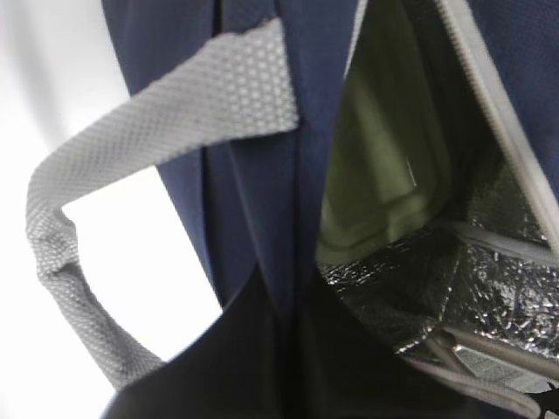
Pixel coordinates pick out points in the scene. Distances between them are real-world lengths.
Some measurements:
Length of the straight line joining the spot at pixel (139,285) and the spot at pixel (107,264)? 26 mm
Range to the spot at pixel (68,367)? 301 mm
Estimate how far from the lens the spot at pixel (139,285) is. 302 mm
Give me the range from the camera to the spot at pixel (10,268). 280 mm
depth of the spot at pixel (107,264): 294 mm
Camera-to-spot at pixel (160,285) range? 305 mm
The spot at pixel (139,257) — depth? 298 mm
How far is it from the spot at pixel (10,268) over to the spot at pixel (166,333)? 111 mm
